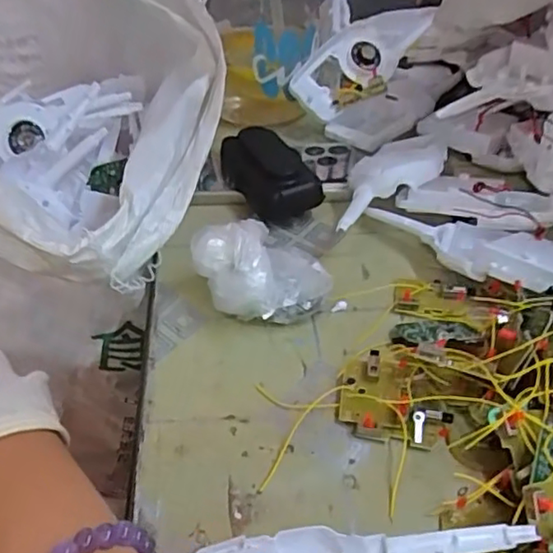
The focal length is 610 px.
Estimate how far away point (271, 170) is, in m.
0.461
